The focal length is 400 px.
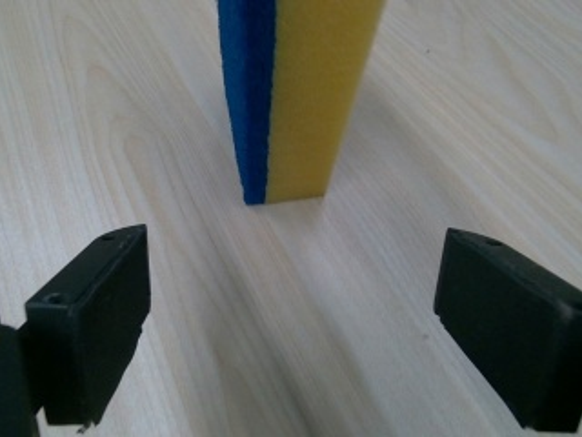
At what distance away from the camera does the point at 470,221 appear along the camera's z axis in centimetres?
16.8

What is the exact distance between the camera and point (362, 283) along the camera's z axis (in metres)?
0.15

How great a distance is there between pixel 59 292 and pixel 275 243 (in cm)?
10.1

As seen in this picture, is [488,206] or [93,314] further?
[488,206]

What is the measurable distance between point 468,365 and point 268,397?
7.1cm

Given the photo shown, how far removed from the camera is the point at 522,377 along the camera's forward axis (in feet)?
0.25

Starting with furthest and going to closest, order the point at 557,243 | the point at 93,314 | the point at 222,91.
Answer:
the point at 222,91 > the point at 557,243 > the point at 93,314

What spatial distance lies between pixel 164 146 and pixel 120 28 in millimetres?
84

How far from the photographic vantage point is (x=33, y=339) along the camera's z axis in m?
0.06

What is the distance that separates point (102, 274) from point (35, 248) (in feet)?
0.34

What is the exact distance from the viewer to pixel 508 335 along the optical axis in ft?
0.26

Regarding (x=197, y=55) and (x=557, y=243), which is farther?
(x=197, y=55)

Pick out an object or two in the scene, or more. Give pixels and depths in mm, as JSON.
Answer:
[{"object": "sponge", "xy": [297, 93], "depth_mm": 110}]

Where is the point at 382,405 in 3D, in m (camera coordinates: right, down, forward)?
(0.030, 0.063, 0.136)

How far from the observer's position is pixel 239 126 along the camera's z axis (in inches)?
5.02

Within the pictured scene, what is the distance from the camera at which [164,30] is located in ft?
0.68

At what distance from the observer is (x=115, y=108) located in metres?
0.18

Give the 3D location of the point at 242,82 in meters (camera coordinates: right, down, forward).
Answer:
(-0.013, -0.036, 0.105)
